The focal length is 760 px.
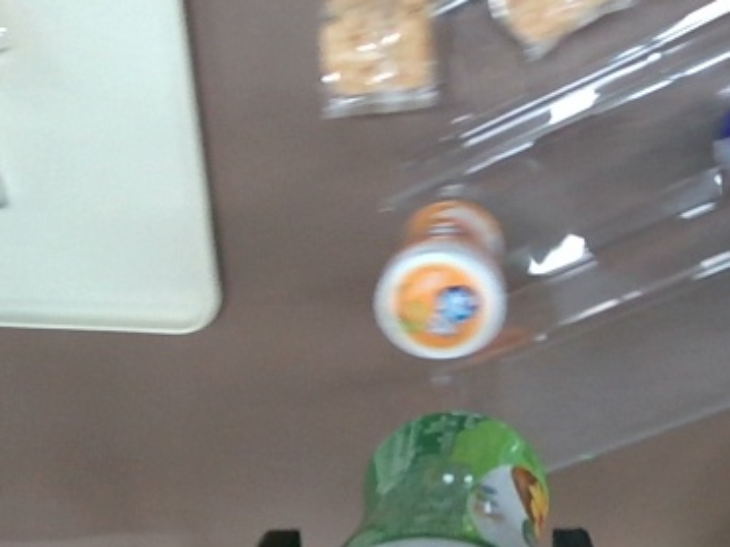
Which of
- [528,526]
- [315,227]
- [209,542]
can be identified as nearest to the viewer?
[528,526]

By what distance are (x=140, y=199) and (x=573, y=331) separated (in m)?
0.31

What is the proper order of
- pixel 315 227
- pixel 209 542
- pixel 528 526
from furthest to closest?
pixel 209 542
pixel 315 227
pixel 528 526

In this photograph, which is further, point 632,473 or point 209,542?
point 209,542

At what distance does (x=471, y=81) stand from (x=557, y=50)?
2.23 inches

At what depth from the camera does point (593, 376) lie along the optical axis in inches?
20.90

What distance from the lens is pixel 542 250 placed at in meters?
0.51

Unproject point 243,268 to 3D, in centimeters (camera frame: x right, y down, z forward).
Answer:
(-8.5, -0.3, 55.7)

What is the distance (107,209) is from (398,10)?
258 millimetres

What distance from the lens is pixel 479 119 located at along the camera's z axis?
483 mm

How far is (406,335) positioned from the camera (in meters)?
0.36

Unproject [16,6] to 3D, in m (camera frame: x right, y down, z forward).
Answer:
(-0.217, -0.168, 0.519)

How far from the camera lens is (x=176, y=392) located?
60.8 centimetres

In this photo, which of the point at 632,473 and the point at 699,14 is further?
the point at 632,473

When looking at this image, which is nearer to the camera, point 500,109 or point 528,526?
point 528,526

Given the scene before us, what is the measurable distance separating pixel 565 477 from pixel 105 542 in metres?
0.40

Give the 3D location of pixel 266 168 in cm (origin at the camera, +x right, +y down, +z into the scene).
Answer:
(-6.4, -7.0, 52.6)

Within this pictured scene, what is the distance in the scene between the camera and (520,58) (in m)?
0.46

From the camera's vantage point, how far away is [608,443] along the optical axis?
54.7cm

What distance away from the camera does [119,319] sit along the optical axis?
1.938 feet

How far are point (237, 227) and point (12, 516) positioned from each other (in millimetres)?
351

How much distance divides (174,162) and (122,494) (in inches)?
11.63

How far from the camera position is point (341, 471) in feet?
1.99
